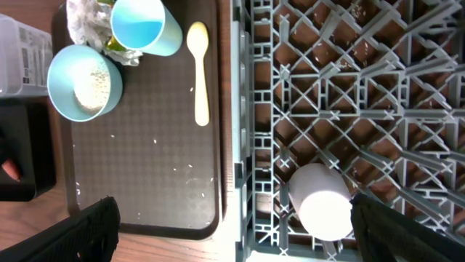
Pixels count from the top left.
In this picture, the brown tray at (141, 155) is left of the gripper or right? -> left
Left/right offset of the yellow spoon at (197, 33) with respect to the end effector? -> left 0.052 m
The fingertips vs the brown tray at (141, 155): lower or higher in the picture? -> lower
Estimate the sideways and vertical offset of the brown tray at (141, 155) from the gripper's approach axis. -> left 0.155 m; down 0.138 m
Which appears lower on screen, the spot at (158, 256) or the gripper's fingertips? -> the spot at (158, 256)
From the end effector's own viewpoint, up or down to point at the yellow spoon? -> up
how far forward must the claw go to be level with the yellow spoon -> 0.317 m
